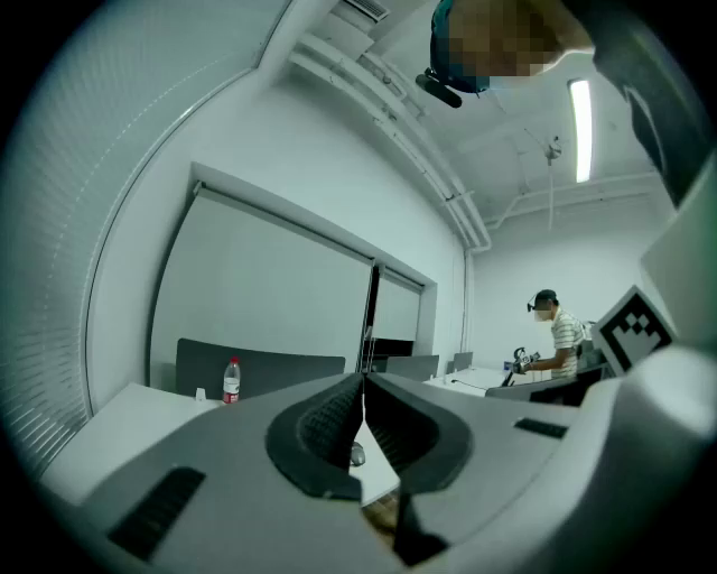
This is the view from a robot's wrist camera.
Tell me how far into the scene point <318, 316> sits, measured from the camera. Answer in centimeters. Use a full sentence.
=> Seen from the camera, point <318, 316> lies at a depth of 101.3 centimeters.
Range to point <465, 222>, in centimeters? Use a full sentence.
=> The estimated depth of point <465, 222> from the camera is 198.1 centimeters.
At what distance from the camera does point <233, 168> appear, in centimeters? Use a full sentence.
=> The estimated depth of point <233, 168> from the camera is 61.3 centimeters.
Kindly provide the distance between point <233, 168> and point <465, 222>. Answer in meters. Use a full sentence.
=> The real-world distance between point <233, 168> and point <465, 222> is approximately 2.473 meters.
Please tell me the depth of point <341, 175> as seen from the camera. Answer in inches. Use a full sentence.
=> Point <341, 175> sits 40.4 inches from the camera.
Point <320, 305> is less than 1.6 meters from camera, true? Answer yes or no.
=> Yes.
